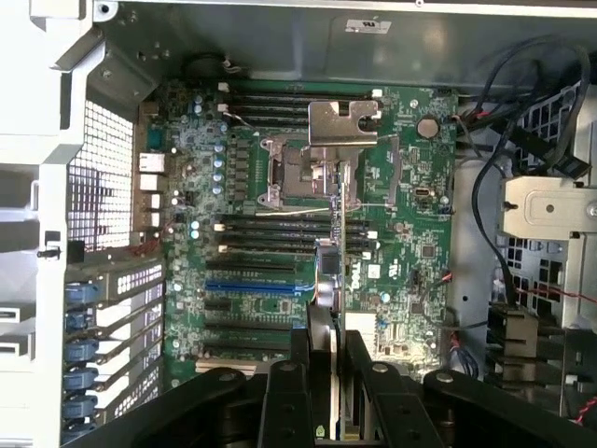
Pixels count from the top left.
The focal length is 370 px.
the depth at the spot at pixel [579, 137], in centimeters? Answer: 28.1 cm
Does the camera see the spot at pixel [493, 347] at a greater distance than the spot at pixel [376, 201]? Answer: no
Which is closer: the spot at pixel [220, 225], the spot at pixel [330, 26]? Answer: the spot at pixel [330, 26]
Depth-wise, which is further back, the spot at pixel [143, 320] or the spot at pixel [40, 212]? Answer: the spot at pixel [143, 320]
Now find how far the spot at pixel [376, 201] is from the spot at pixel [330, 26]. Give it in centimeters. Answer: 16.7 cm
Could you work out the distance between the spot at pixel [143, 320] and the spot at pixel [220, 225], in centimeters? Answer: 11.1 cm
